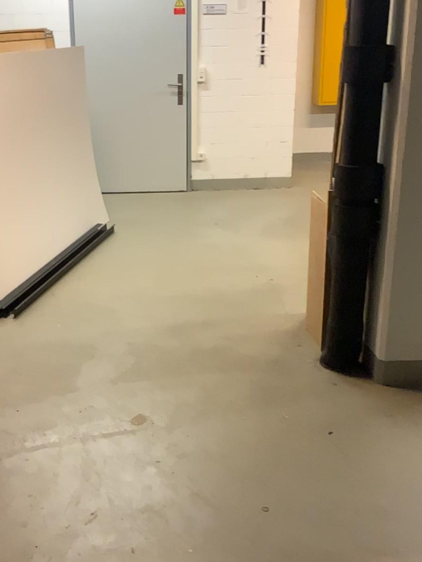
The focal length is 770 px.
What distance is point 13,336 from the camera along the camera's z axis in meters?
3.92

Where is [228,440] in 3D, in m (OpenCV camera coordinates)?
(0.07, 0.61, 2.95)

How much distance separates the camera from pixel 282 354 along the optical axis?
3755 millimetres

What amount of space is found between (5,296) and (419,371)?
234cm

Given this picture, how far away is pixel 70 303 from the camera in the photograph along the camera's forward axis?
4.38 meters

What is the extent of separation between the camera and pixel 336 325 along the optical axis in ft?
11.5

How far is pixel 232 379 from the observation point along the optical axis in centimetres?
347

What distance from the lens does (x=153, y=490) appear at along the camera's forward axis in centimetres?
262

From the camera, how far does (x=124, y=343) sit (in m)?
3.83

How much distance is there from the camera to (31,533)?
2.39m

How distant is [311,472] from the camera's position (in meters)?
2.74

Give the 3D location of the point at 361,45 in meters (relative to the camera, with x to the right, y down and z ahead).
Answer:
(0.58, -0.91, 2.98)

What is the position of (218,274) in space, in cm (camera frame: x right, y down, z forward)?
(4, -4, 489)
